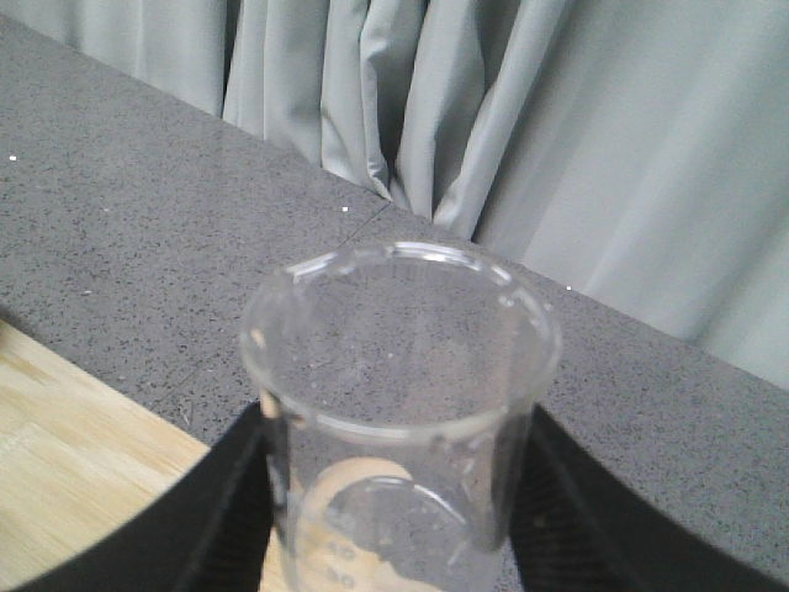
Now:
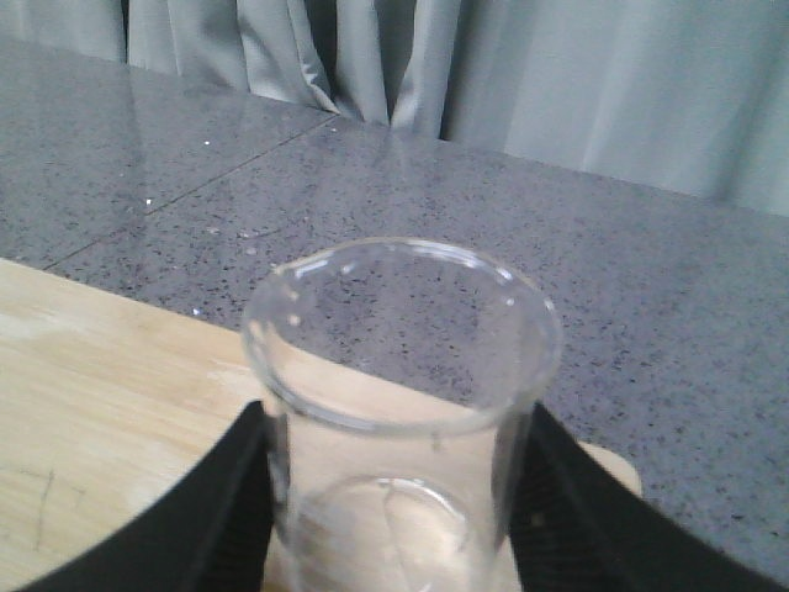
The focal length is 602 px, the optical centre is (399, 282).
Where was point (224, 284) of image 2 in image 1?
hidden
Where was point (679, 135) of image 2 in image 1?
[669, 285]
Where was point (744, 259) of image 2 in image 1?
[683, 421]
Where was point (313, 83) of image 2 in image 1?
[374, 173]
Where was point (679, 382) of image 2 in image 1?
hidden
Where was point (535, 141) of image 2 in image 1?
[552, 253]
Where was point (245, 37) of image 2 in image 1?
[324, 119]
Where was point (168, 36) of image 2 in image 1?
[260, 105]
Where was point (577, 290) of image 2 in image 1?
hidden
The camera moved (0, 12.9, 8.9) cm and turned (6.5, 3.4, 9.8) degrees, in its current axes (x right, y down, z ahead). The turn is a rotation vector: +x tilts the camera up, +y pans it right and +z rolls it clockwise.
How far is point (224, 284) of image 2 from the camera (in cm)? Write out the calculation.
Same point in image 1: hidden, so can't triangulate
Depth ~ 24.3 cm
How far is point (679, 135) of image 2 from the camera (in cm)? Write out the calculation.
Same point in image 1: (669, 285)
Lens distortion: small
Corrected for the turn = (669, 285) rotated by (-6.5, -3.4, -9.8) degrees = (630, 310)
Parallax in y = 310 - 135 = 175 px
Pixels from centre = 310 - 282 = 28 px
Depth = (focal length * move down - pixels from centre * move ahead) / parallax = (602 * 12.9 - 28 * 8.9) / 175 = (7765.8 - 249.2) / 175 = 7516.6 / 175 = 43.0 cm
